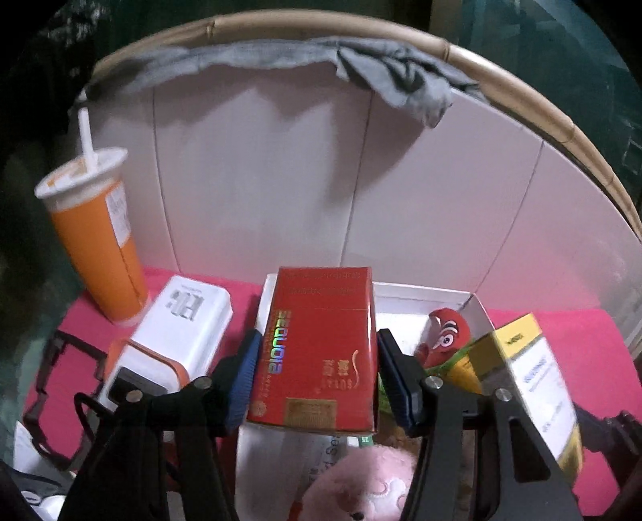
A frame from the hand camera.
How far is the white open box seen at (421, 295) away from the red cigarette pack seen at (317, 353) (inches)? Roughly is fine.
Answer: Roughly 8 in.
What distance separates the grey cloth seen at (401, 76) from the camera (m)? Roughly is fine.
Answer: I'd estimate 0.14 m.
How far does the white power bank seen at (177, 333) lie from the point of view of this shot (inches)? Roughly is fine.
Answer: Maybe 7 in.
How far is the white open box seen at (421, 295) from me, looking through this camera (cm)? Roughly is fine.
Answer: I'd estimate 26 cm.
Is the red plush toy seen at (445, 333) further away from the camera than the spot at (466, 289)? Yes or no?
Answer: No
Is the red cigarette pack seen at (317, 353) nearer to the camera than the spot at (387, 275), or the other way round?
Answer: The red cigarette pack seen at (317, 353) is closer.
